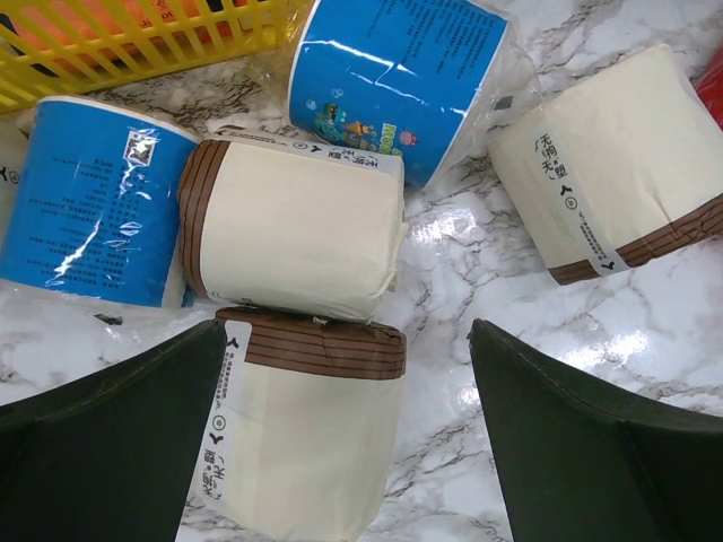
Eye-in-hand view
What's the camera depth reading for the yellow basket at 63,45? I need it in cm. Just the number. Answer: 26.3
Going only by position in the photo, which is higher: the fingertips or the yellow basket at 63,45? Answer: The yellow basket at 63,45.
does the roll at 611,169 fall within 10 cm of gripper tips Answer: No.
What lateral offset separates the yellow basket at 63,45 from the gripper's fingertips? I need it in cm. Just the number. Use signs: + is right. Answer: -17.5
